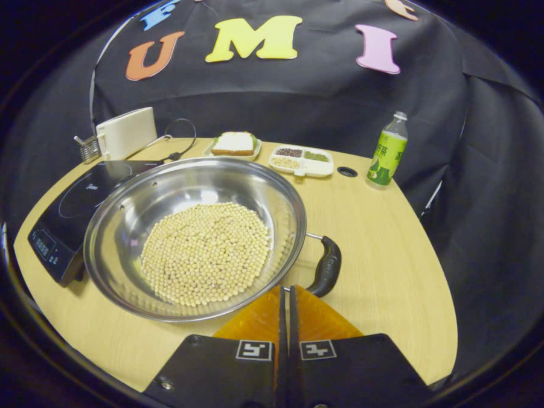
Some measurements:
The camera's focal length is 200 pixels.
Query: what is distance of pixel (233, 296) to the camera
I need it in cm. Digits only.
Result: 18.2
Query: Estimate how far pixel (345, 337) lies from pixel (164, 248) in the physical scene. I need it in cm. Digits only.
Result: 23.7
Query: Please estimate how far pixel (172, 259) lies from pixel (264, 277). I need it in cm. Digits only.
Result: 11.9
